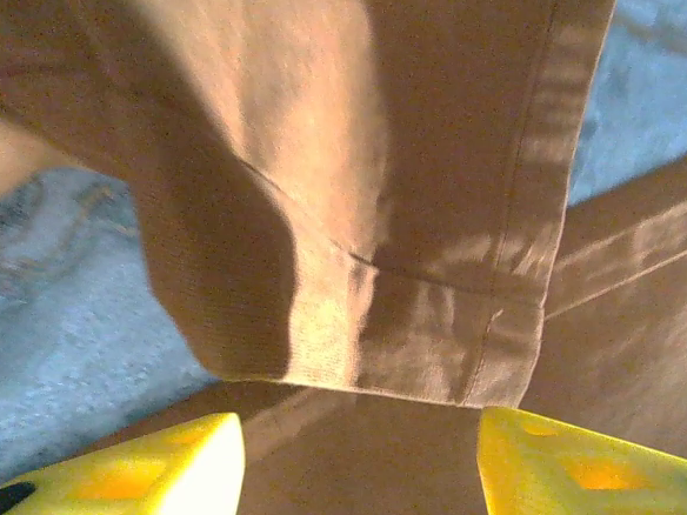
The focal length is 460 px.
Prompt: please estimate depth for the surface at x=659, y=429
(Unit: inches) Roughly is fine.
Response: The camera is separated from the surface at x=659, y=429 by 6 inches.

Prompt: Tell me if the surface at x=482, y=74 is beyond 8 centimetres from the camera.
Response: yes

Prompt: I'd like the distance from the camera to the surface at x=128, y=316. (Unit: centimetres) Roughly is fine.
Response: The distance between the lens and the surface at x=128, y=316 is 15 centimetres.

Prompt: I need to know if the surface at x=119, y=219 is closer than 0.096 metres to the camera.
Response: no

